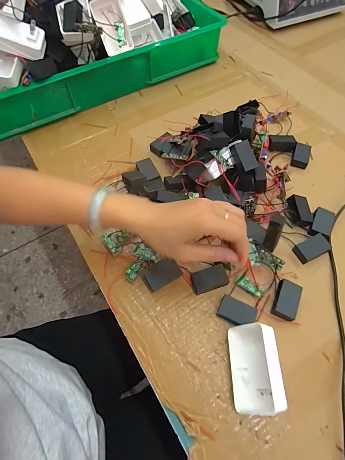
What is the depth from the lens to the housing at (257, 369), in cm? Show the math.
Edges: (247, 324), (262, 416)
Physical size across the view ≈ 11.2 cm
Apparent size = sqrt((262 - 247)^2 + (416 - 324)^2) = 93 px
Focal length ≈ 270 px
Distance from the camera = focal length * physical size / apparent size = 270 * 11.2 / 93 = 32.5 cm
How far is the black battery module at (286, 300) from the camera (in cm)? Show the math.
Edges: (291, 281), (282, 319)
Physical size across the view ≈ 5.4 cm
Apparent size = sqrt((291 - 282)^2 + (319 - 281)^2) = 39 px
Distance from the camera = focal length * physical size / apparent size = 270 * 5.4 / 39 = 37.4 cm
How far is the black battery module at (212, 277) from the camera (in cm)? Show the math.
Edges: (191, 285), (227, 272)
Physical size across the view ≈ 5.4 cm
Apparent size = sqrt((227 - 191)^2 + (285 - 272)^2) = 38 px
Distance from the camera = focal length * physical size / apparent size = 270 * 5.4 / 38 = 38.4 cm
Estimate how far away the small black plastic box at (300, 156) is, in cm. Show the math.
Edges: (304, 143), (297, 168)
Physical size across the view ≈ 4.8 cm
Apparent size = sqrt((304 - 297)^2 + (168 - 143)^2) = 26 px
Distance from the camera = focal length * physical size / apparent size = 270 * 4.8 / 26 = 49.8 cm
